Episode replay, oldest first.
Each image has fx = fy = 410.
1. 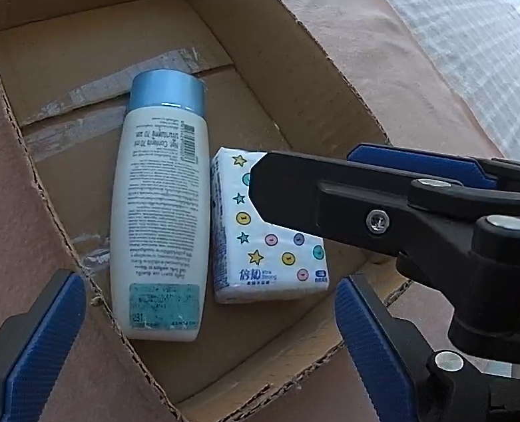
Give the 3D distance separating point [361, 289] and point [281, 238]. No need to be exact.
About 91 millimetres.
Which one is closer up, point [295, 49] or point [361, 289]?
Point [361, 289].
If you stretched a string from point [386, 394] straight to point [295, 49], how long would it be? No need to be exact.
About 208 millimetres.
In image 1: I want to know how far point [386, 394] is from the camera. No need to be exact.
About 82 millimetres.
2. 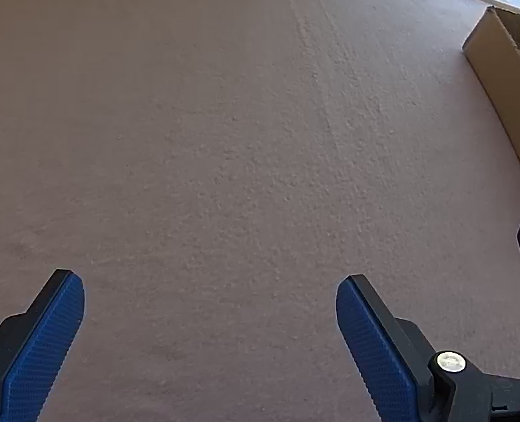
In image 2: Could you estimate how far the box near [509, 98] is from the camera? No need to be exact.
About 339 millimetres.
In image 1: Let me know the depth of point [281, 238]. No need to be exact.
About 197 millimetres.
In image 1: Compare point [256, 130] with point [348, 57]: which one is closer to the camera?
Point [256, 130].
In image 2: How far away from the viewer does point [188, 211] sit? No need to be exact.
About 242 millimetres.
